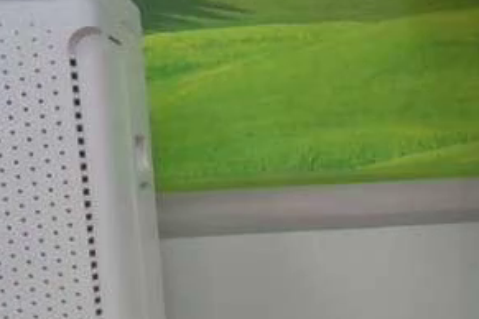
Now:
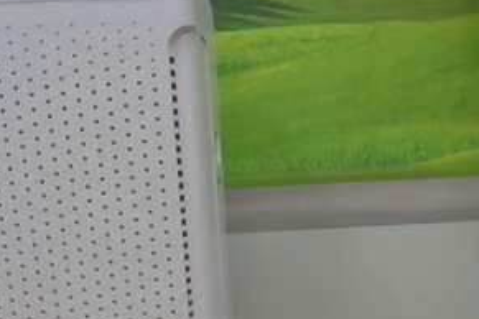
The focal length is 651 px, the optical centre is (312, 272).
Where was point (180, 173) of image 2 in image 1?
[84, 178]
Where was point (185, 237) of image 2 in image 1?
[91, 244]
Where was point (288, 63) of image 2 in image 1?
[231, 64]
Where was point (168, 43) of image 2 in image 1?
[68, 45]
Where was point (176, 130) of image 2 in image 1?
[80, 134]
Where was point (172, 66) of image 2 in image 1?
[73, 69]
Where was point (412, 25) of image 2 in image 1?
[356, 26]
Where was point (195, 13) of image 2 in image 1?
[98, 15]
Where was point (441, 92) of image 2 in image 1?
[388, 94]
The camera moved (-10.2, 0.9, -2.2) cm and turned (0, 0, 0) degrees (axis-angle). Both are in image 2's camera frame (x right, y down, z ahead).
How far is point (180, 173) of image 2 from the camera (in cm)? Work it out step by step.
In image 1: (84, 178)
Lens distortion: small
Corrected for the turn = (84, 178) rotated by (0, 0, 0) degrees = (84, 178)
Shift in x = 84 - 180 = -96 px
Pixels from centre = 84 - 312 = -228 px
Depth = (focal length * move right - pixels from centre * move ahead) / shift = (651 * (-10.2) - (-228) * (-2.2)) / (-96) = (-6640.2 - 501.6) / (-96) = -7141.8 / (-96) = 74.4 cm
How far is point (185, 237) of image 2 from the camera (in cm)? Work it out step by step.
In image 1: (91, 244)
Lens distortion: small
Corrected for the turn = (91, 244) rotated by (0, 0, 0) degrees = (91, 244)
Shift in x = 91 - 185 = -94 px
Pixels from centre = 91 - 312 = -221 px
Depth = (focal length * move right - pixels from centre * move ahead) / shift = (651 * (-10.2) - (-221) * (-2.2)) / (-94) = (-6640.2 - 486.2) / (-94) = -7126.4 / (-94) = 75.8 cm
